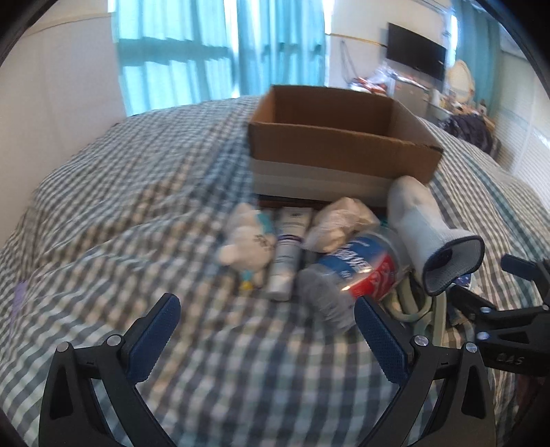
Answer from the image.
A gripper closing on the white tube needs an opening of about 2.5 centimeters.
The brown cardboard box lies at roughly 18.0 centimeters from the camera.
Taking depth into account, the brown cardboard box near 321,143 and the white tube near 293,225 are 9.0 centimeters apart.
